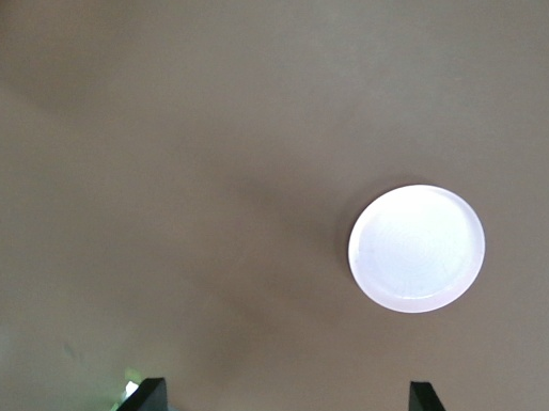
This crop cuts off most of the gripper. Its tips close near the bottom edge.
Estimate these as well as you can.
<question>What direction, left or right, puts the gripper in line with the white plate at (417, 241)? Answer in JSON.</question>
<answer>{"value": "right"}</answer>
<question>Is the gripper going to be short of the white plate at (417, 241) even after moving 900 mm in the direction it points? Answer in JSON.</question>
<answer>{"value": false}</answer>
